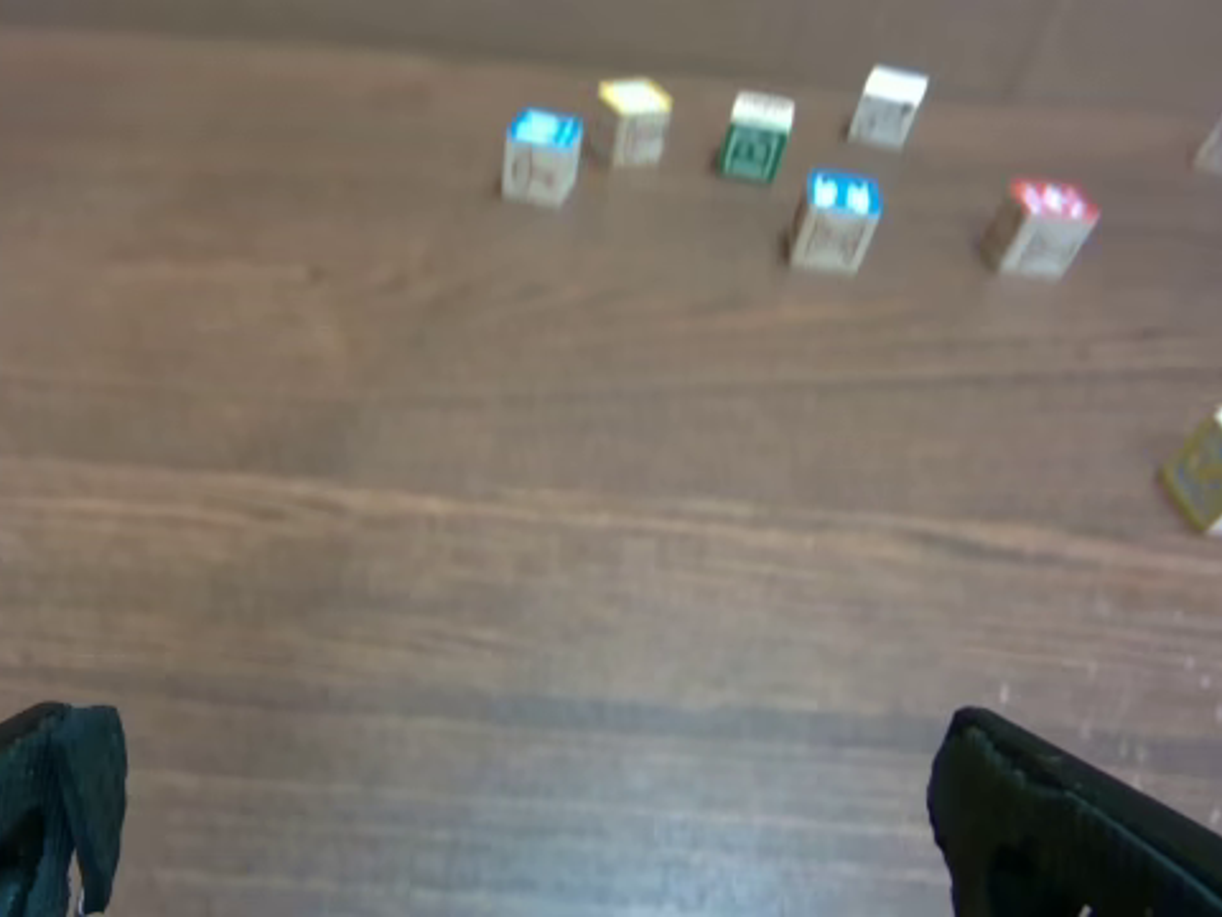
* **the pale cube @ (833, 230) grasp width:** 3.4 centimeters
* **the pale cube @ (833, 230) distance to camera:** 35.4 centimeters
